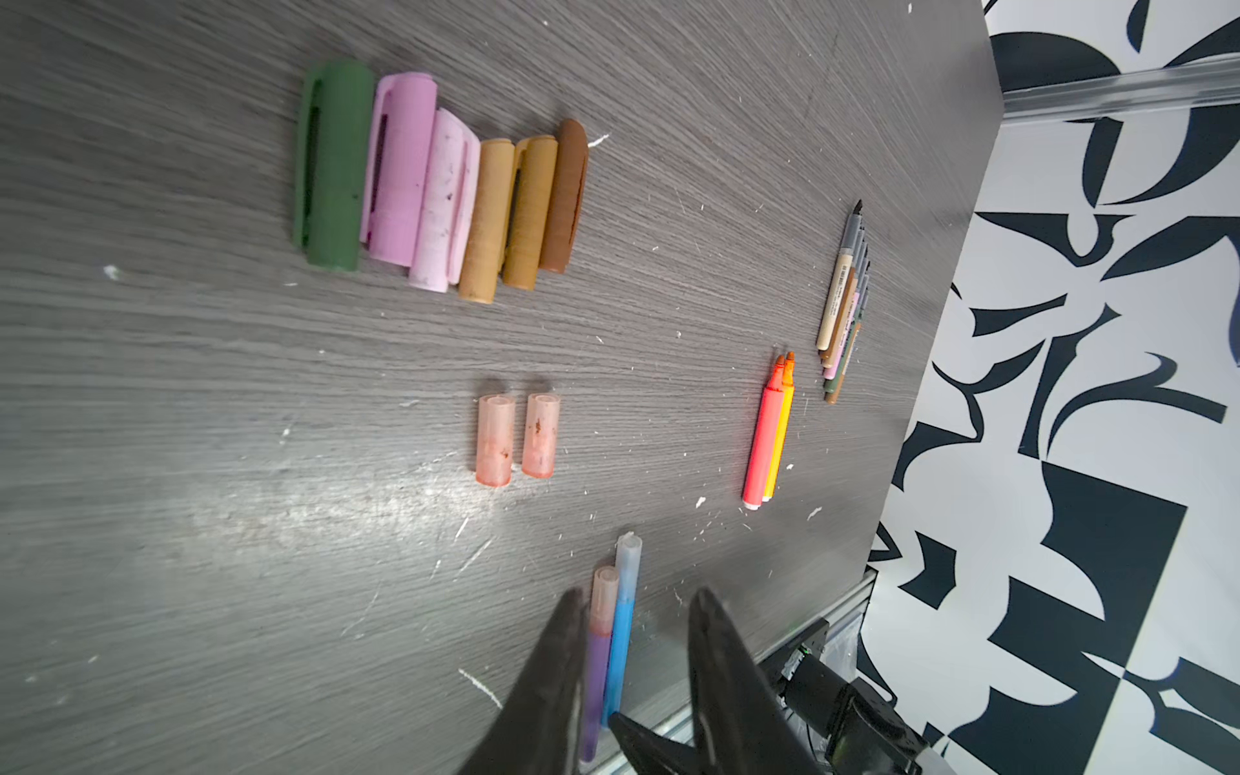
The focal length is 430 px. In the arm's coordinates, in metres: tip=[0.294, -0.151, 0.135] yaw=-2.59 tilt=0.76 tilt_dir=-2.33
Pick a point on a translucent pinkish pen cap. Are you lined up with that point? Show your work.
Translucent pinkish pen cap: at (497, 407)
Where the gripper would land if it went straight down: (435, 437)
Gap right in the picture ≈ 0.023 m
Gap up in the picture ≈ 0.011 m
Picture right, in the arm's axes = (cos(yaw), sin(yaw)) = (cos(-2.59), sin(-2.59)) = (-0.852, -0.524)
Picture up, in the arm's axes = (-sin(yaw), cos(yaw)) = (0.524, -0.852)
Move = gap right * picture right + gap up * picture up = 0.023 * (-0.852, -0.524) + 0.011 * (0.524, -0.852) = (-0.014, -0.021) m
New position = tip + move = (0.294, -0.151) + (-0.014, -0.021) = (0.280, -0.172) m
Length of the move = sqrt((-0.014)^2 + (-0.021)^2) = 0.025 m
Lined up (within 0.02 m)? 0.025 >= 0.02, so no
